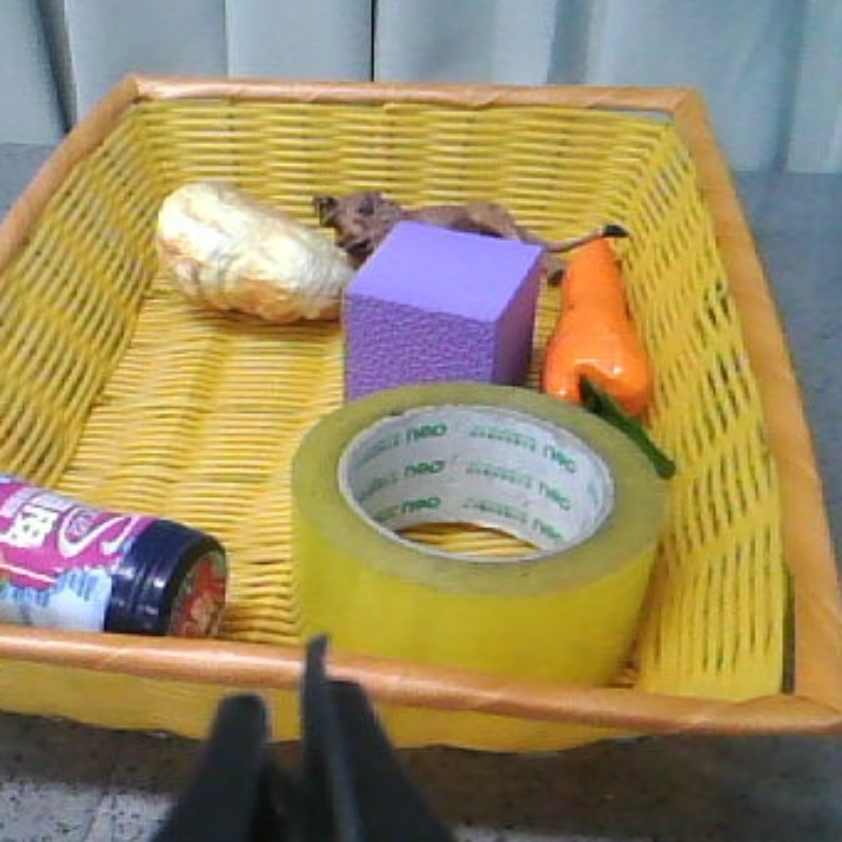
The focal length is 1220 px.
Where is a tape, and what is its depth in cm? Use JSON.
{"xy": [518, 464], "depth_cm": 40.5}
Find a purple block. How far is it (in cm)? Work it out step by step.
Pixel: (442, 303)
Opposite edges: (346, 307), (533, 320)
Size in the image = √((533 − 346)² + (320 − 307)²) = 187 px
Actual size ≈ 7.4 cm
Distance from the camera = focal length × actual size / size in the image = 1220 × 7.4 / 187 = 48.3 cm
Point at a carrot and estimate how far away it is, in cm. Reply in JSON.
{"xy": [595, 347], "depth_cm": 45.0}
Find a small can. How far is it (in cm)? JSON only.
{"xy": [35, 558], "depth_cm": 35.2}
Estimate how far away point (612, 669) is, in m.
0.358
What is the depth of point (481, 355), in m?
0.441
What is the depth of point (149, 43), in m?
0.740
